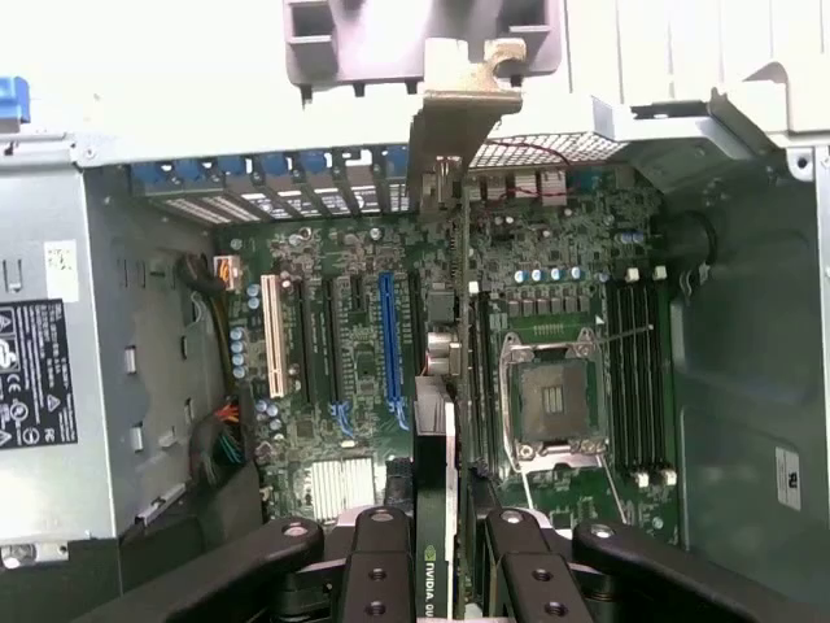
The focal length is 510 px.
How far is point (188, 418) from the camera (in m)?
0.310
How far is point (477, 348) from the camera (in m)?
0.371
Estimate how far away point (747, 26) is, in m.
0.392
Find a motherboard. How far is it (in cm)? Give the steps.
Pixel: (344, 312)
Edge pixels: (233, 375), (668, 352)
Size in the image = sqrt((668 - 233)**2 + (375 - 352)**2) = 436 px
Actual size ~ 31.7 cm
Depth = focal length * actual size / size in the image = 510 * 31.7 / 436 = 37.1 cm
